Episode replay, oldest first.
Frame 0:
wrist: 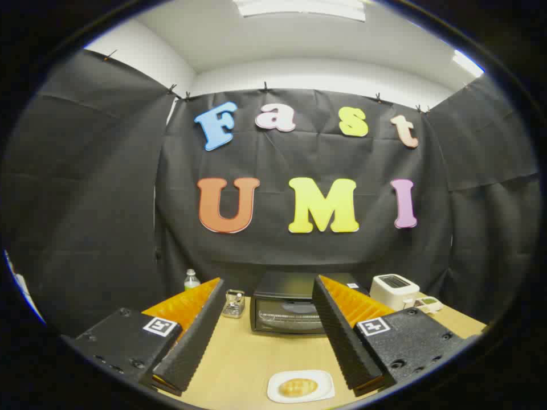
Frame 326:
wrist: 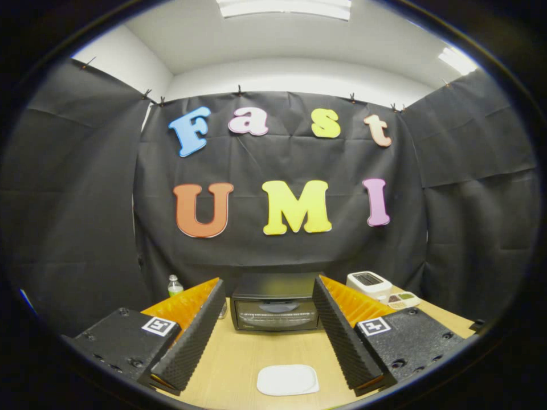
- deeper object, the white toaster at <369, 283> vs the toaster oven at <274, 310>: The white toaster
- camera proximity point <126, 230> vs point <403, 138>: Point <126, 230>
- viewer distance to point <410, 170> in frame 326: 95.2 centimetres
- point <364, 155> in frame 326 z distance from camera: 96.7 centimetres
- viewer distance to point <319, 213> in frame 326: 88.8 centimetres
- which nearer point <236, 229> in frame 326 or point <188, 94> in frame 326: Point <236, 229> in frame 326
